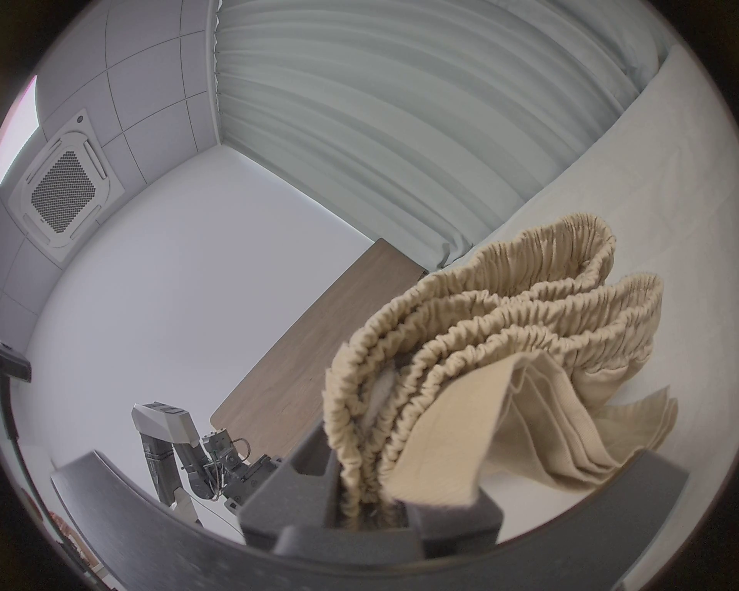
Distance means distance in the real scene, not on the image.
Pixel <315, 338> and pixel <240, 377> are 447 mm apart.
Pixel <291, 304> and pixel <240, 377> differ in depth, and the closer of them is pixel <240, 377>.
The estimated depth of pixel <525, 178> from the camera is 631 mm.
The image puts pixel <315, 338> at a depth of 1003 mm.
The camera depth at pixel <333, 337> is 1027 mm.
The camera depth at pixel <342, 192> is 1233 mm.
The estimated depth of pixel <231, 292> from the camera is 1041 mm.
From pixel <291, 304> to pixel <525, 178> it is 1321 mm.
